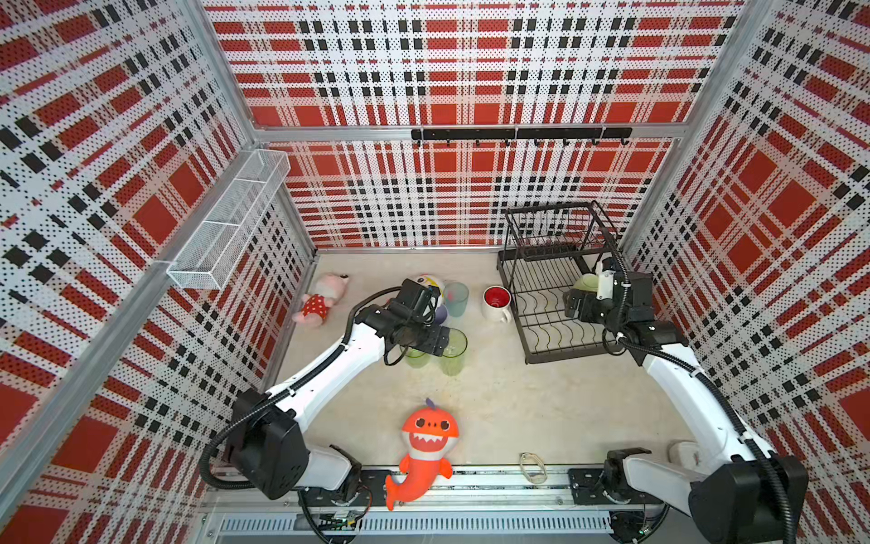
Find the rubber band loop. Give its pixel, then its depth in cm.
(536, 479), 74.1 cm
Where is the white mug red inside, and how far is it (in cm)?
(496, 299), 106.4 cm
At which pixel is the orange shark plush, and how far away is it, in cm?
(428, 434), 76.6 cm
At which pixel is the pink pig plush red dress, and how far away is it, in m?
(316, 304), 1.005 m
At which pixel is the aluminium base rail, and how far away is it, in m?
(475, 502), 0.736 m
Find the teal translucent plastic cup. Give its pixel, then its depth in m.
(456, 295), 1.034 m
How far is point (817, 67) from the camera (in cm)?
60.9
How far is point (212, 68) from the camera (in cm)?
77.1
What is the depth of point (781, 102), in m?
0.676
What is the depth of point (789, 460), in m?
0.393
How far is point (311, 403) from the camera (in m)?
0.440
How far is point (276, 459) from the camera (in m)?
0.402
